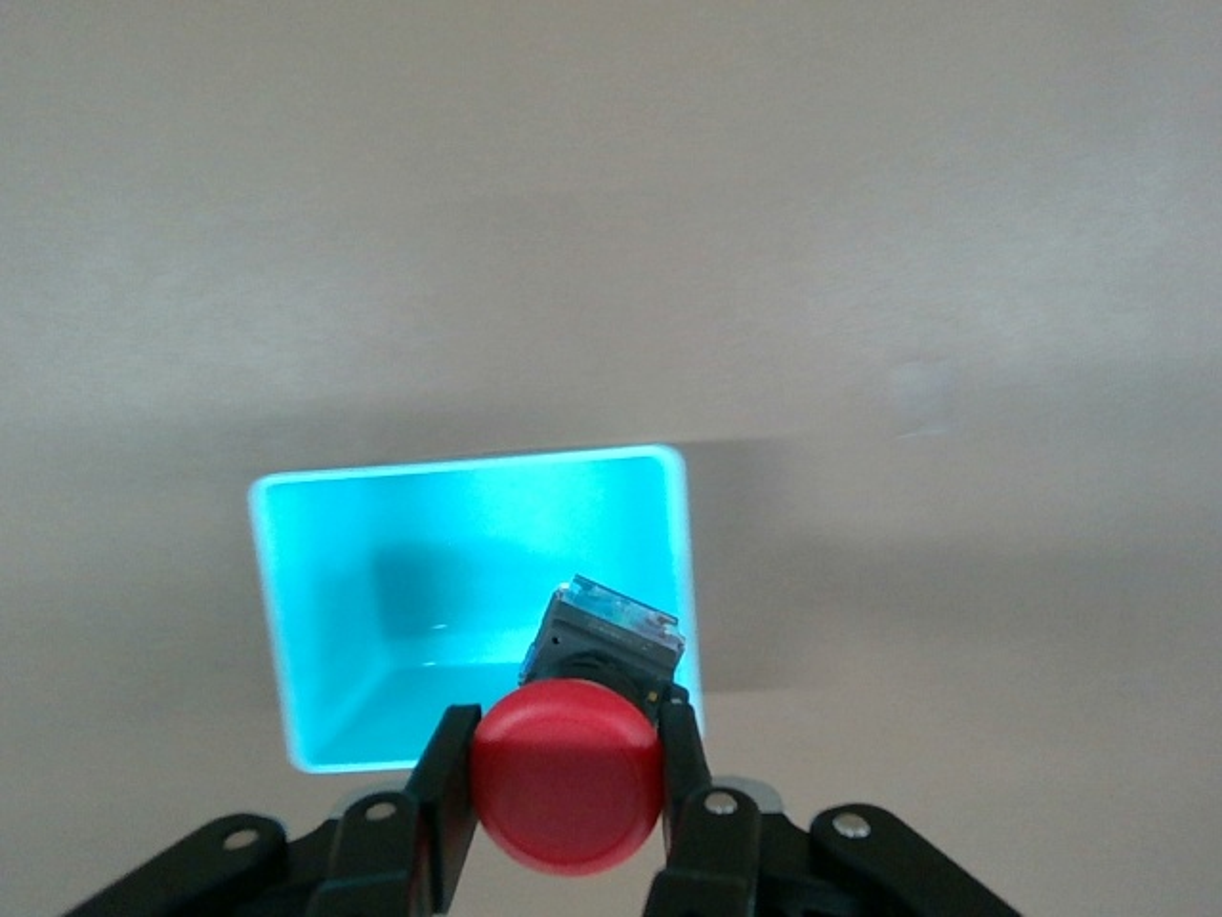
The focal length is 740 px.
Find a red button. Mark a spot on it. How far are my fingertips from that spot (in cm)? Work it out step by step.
Where the fingertips would meet: pixel (570, 746), depth ≈ 16.4 cm
Red button: pixel (566, 759), depth ≈ 14.8 cm
Forward = object depth - fingertip depth = 14.8 - 16.4 = -1.6 cm
Right of the fingertips ≈ 0.0 cm
Down from the fingertips ≈ -0.3 cm
Total distance = √(forward² + right² + down²) = √((-1.6)² + 0.0² + (-0.3)²) = 1.6 cm
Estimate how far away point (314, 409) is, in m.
0.317
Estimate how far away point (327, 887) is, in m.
0.090
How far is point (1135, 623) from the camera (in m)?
0.319
